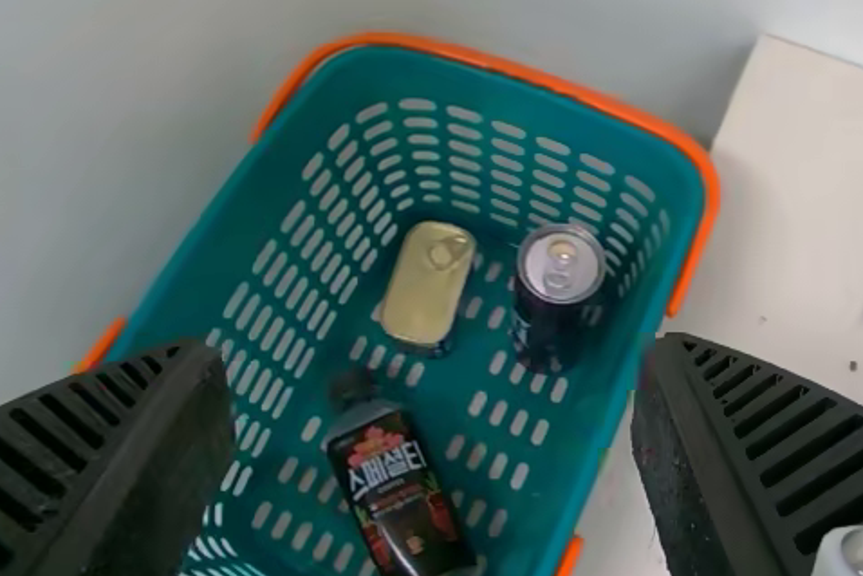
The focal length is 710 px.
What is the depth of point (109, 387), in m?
0.104
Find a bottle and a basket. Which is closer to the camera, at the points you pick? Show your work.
Bottle: at (396, 493), depth: about 46.7 cm
Basket: at (177, 277), depth: about 39.0 cm
Depths: 39.0 < 46.7
Closer: basket
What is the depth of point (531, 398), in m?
0.558
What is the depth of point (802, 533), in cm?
7.6
